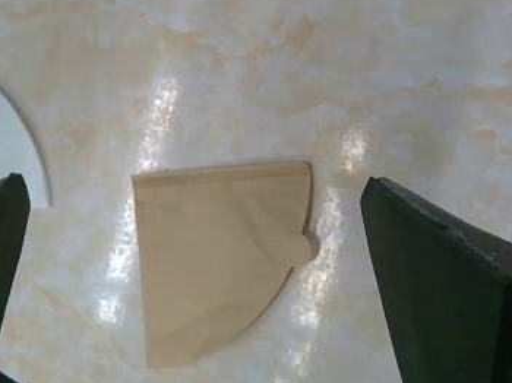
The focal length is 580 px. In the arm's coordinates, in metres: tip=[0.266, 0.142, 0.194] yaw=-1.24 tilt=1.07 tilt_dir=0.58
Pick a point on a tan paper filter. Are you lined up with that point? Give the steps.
Tan paper filter: pixel (224, 241)
Where the gripper would land if it went straight down: (335, 194)
Gap right in the image ≈ -0.065 m
Gap up in the image ≈ -0.027 m
Image right, in the arm's axes = (cos(yaw), sin(yaw)) = (cos(-1.24), sin(-1.24)) = (0.325, -0.946)
Image up, in the arm's axes = (-sin(yaw), cos(yaw)) = (0.946, 0.325)
Move = gap right · image right + gap up · image up = -0.065 · (0.325, -0.946) + (-0.027) · (0.946, 0.325) = (-0.047, 0.053) m
Target = tip + move = (0.266, 0.142) + (-0.047, 0.053) = (0.219, 0.195) m
Distance to move = √((-0.047)² + 0.053²) = 0.071 m
Lined up (within 0.02 m)? 0.071 ≥ 0.02, so no
